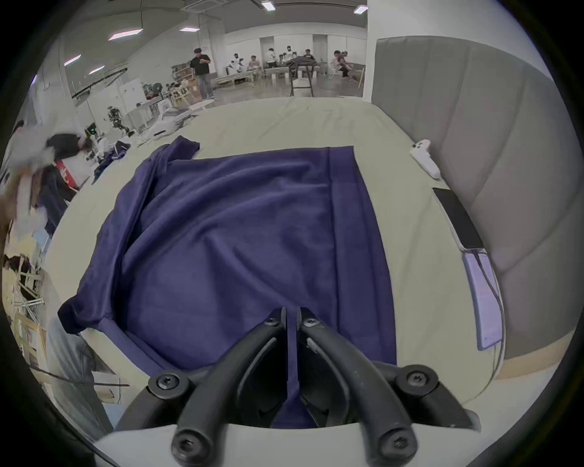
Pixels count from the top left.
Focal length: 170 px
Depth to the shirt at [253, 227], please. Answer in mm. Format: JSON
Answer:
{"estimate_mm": 233}
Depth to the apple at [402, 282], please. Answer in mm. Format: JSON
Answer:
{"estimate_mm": null}
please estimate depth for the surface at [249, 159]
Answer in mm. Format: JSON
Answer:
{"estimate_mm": 307}
